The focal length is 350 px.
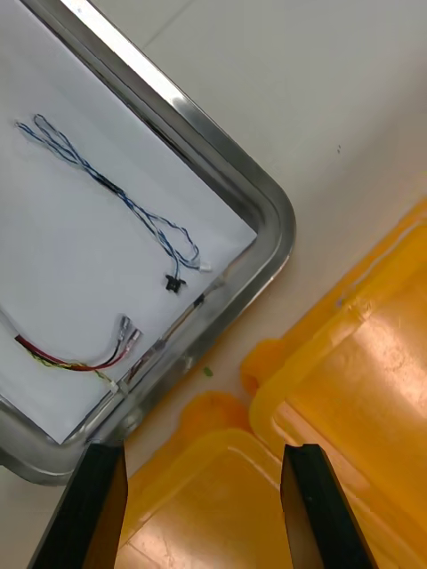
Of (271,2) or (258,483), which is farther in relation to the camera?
(258,483)

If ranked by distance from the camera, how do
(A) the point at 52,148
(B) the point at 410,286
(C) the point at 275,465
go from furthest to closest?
(B) the point at 410,286, (A) the point at 52,148, (C) the point at 275,465

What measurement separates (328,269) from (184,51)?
0.184 meters

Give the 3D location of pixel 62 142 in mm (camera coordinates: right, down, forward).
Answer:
(-96, -94, 233)

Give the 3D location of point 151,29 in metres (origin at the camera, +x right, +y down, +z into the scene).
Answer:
(-0.036, -0.169, 0.230)

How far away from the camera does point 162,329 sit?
0.841ft

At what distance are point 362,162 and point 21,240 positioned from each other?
249mm

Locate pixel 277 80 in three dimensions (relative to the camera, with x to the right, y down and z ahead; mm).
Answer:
(49, -142, 242)

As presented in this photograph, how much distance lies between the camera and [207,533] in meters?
0.286

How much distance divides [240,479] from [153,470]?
8.5cm

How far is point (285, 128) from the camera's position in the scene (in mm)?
247

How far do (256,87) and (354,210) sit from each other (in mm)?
112

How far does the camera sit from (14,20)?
21.9 cm

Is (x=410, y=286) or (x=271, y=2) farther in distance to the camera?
(x=410, y=286)

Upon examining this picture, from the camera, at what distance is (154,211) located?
0.801 ft

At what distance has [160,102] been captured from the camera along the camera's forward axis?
214 mm

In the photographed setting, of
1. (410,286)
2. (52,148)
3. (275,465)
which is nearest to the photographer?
(275,465)

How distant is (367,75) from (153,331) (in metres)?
0.239

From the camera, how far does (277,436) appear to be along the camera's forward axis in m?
0.207

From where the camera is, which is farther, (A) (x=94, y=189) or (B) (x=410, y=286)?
(B) (x=410, y=286)

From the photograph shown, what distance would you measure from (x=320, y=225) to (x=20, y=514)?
1.063ft

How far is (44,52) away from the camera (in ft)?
0.732

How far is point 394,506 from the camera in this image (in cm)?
28.8
